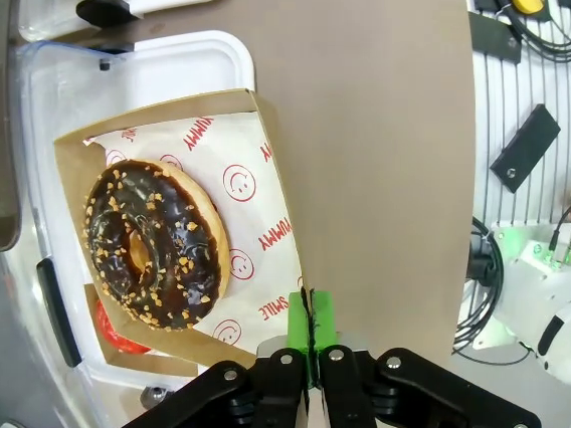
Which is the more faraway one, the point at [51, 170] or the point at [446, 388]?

The point at [51, 170].

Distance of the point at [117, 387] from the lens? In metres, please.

0.473 metres.

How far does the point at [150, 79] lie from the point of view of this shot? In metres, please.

0.363 metres.

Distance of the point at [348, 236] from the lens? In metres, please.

0.406 metres.

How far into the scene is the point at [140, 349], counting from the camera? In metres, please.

0.413 metres.

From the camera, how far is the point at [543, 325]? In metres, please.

0.403 metres.

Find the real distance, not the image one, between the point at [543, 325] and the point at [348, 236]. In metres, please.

0.318 metres.

